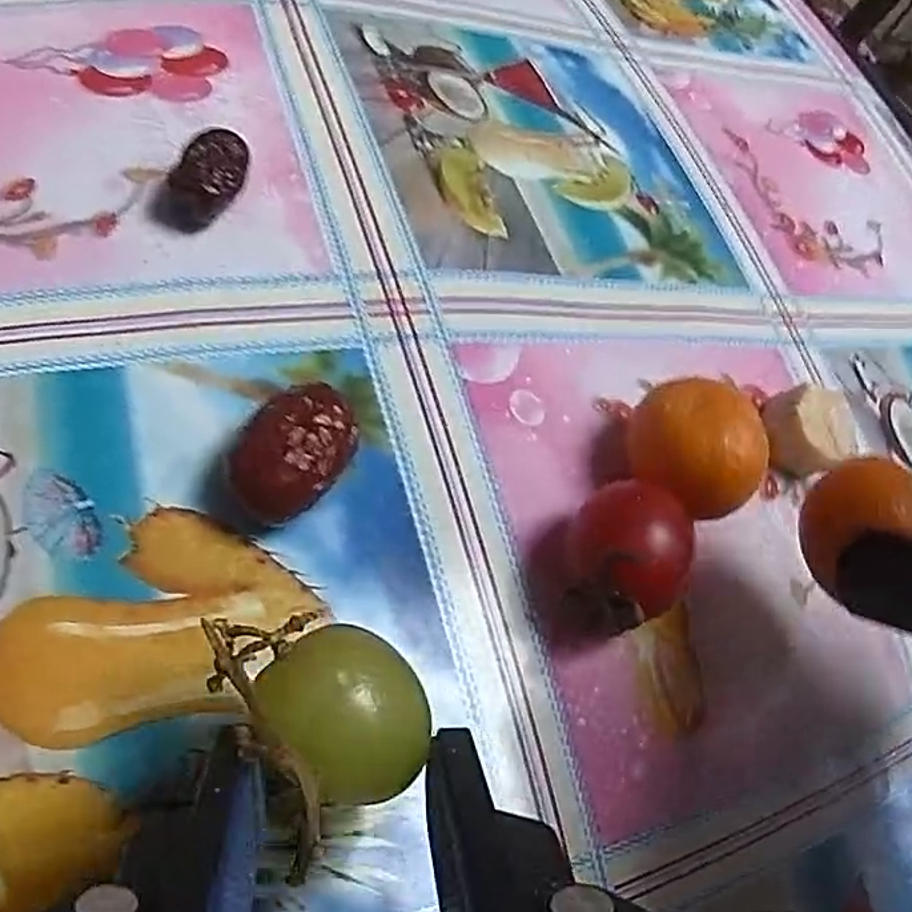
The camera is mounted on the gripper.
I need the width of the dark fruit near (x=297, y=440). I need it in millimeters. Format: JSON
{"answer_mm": 19}

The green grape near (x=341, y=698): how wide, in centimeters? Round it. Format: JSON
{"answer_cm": 2}

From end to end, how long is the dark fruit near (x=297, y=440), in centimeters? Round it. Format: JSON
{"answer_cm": 3}

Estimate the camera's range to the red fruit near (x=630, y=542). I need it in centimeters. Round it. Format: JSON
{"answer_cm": 16}

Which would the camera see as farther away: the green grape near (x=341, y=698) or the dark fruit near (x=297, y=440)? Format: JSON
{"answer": "dark fruit"}

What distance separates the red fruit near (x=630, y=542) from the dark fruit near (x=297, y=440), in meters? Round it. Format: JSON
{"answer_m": 0.07}

